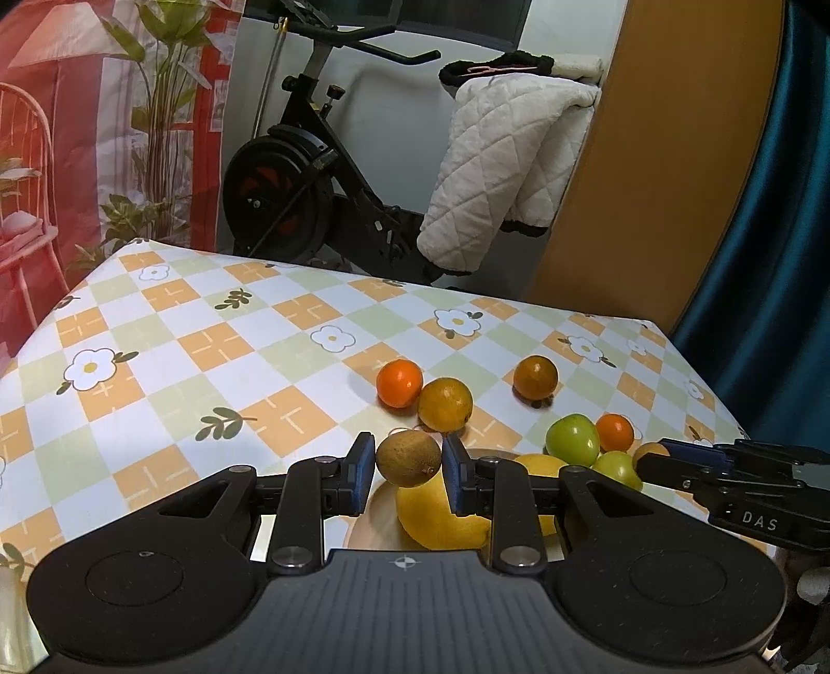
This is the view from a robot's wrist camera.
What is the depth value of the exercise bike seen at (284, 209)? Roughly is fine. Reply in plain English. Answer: Measured from the camera, the exercise bike seen at (284, 209) is 115 cm away.
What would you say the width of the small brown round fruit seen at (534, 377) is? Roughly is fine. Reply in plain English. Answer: The small brown round fruit seen at (534, 377) is roughly 4 cm across.
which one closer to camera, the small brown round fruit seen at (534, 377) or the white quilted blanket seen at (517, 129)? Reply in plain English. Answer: Measured from the camera, the closer of the small brown round fruit seen at (534, 377) and the white quilted blanket seen at (517, 129) is the small brown round fruit.
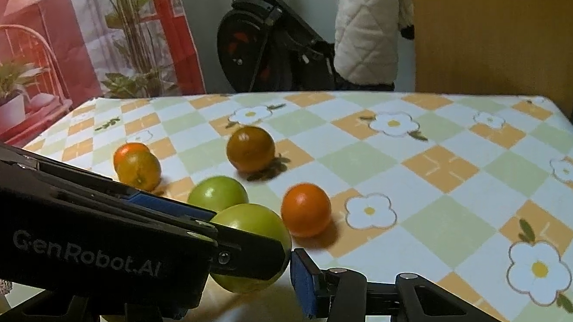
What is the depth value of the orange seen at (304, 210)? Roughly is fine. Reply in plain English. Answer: Measured from the camera, the orange seen at (304, 210) is 21 cm away.
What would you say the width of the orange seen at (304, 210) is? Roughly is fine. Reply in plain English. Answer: The orange seen at (304, 210) is roughly 3 cm across.
